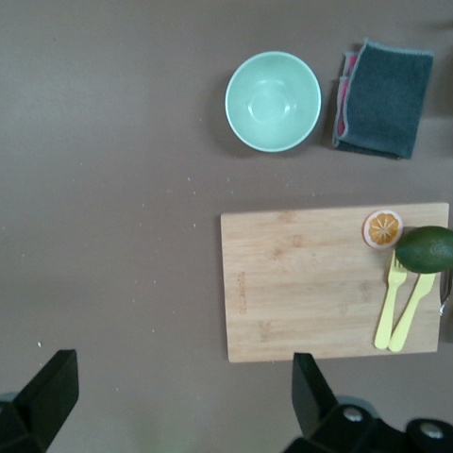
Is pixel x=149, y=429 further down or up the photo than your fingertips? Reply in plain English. In the photo, pixel x=149, y=429 appears further down.
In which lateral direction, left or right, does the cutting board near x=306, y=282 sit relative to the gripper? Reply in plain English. Right!
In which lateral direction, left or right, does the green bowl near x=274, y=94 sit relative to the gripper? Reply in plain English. Right!
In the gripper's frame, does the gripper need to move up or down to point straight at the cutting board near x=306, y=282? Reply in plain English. It's down.
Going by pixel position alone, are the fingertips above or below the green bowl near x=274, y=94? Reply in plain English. The fingertips appear below the green bowl near x=274, y=94 in the picture.
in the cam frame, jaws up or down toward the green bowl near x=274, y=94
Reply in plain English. Direction: up.
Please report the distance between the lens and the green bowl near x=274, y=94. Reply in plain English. 49.1 centimetres or so.
